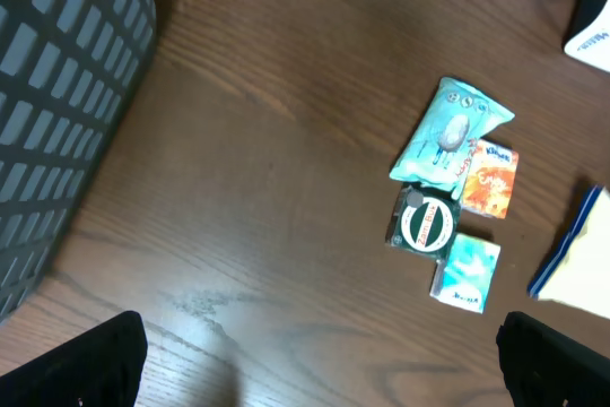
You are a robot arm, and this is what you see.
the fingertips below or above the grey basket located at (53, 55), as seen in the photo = Below
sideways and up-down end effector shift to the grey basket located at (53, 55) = Left: 15.2 cm and up: 5.7 cm
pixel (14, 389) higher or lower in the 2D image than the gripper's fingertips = Lower
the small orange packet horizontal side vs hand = Right
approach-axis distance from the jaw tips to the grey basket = 15.3 cm
